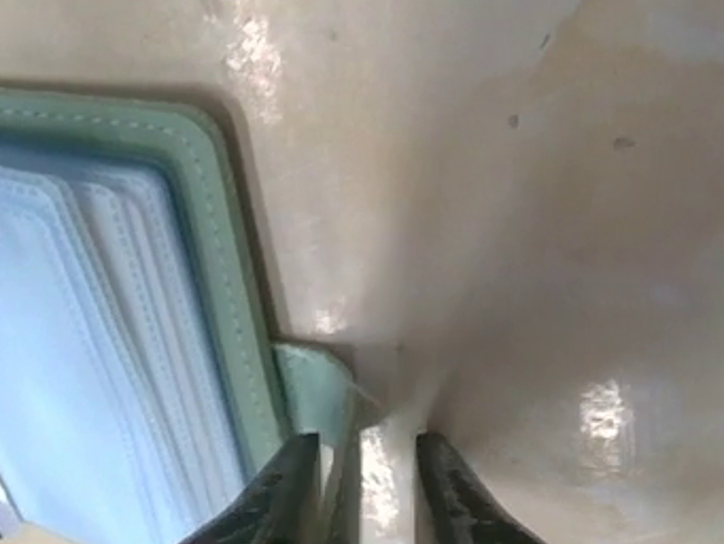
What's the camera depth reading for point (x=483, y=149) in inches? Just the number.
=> 4.4
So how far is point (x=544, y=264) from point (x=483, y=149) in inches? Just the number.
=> 0.7
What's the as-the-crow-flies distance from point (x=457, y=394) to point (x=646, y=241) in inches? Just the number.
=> 1.6
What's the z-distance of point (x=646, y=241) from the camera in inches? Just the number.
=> 4.4
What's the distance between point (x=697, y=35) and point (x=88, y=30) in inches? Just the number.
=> 3.0
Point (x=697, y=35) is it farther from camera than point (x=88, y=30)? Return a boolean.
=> false
